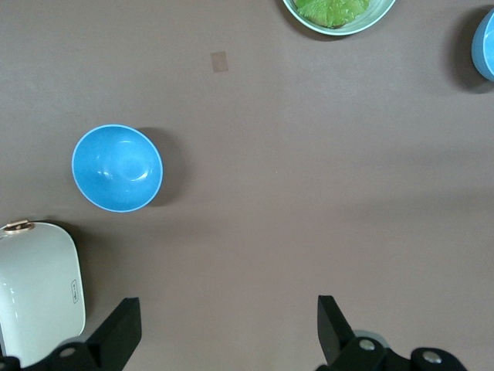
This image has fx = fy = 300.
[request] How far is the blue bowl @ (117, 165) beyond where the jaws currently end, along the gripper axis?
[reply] 33 cm more.
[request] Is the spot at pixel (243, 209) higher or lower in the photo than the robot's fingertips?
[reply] In the photo, the spot at pixel (243, 209) appears higher than the robot's fingertips.
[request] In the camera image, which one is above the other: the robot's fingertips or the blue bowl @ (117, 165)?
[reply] In the camera image, the blue bowl @ (117, 165) is above the robot's fingertips.
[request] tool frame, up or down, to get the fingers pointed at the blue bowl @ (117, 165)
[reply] Go up.
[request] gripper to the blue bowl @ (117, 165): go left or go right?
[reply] Left for the blue bowl @ (117, 165).
